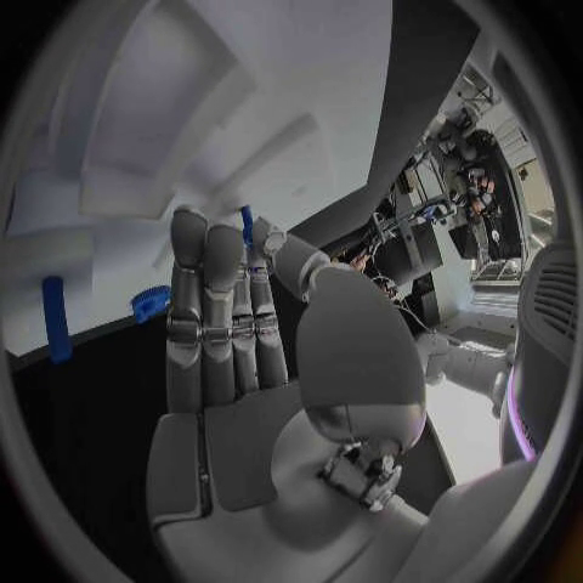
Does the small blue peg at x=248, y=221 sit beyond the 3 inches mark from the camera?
yes
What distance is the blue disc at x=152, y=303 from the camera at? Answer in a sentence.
The image puts the blue disc at x=152, y=303 at a depth of 7.1 inches.
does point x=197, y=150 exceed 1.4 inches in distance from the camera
yes
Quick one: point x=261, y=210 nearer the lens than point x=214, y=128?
no
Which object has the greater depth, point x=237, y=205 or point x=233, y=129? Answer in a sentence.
From the camera's viewpoint, the farther of point x=237, y=205 and point x=233, y=129 is point x=237, y=205.
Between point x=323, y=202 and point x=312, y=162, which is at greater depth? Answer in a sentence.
Of point x=323, y=202 and point x=312, y=162, the one with the larger depth is point x=323, y=202.
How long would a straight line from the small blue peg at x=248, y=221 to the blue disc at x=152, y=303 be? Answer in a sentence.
Measured in 3D, the distance from the small blue peg at x=248, y=221 to the blue disc at x=152, y=303 is 7.0 inches.
